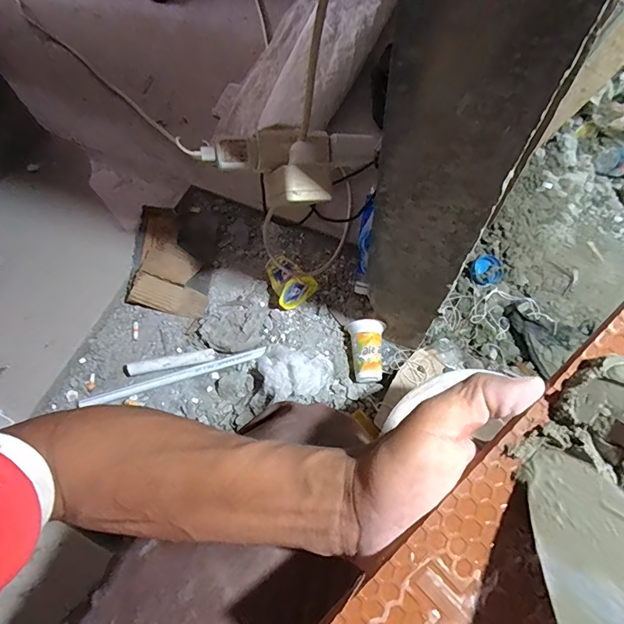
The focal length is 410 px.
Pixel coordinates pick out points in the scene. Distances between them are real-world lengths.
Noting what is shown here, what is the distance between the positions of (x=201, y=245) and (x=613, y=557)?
2.545ft

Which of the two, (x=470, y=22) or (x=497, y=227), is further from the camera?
(x=497, y=227)

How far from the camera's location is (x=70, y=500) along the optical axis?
10.68 inches

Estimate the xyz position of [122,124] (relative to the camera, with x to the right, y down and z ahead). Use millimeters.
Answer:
(-411, -408, 903)

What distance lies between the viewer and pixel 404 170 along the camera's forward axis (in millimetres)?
387

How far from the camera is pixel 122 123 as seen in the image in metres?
0.903

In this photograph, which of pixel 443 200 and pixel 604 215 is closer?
pixel 443 200

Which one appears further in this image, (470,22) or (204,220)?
(204,220)

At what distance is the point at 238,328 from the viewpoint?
28.66 inches

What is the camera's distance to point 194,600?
0.272 metres

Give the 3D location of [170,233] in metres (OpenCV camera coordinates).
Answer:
(-0.279, -0.154, 0.819)

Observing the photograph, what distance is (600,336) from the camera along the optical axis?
8.87 inches

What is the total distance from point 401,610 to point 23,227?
3.426ft

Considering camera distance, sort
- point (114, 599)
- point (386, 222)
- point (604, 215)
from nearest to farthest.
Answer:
point (114, 599)
point (386, 222)
point (604, 215)

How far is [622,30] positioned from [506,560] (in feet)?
2.844

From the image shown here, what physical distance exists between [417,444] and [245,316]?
1.853 ft

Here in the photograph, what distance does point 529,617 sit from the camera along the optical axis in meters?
0.209

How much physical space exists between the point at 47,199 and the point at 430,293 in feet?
2.917

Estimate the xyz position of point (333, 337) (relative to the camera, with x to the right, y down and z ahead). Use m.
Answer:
(0.038, 0.046, 0.736)

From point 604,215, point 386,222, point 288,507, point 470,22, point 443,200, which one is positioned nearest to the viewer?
point 288,507

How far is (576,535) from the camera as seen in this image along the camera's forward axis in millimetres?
186

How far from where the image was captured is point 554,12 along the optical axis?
9.30 inches

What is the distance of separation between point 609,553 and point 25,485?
0.989 feet
